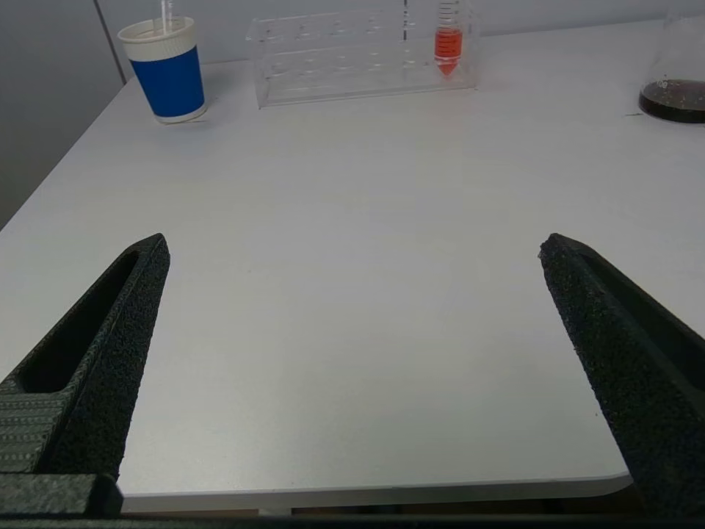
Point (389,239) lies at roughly 33.6 cm from the camera.
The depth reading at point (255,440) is 22.6 cm.
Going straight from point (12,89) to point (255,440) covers 75.0 cm.
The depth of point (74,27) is 62.7 cm.
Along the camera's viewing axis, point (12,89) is 68.3 cm out.
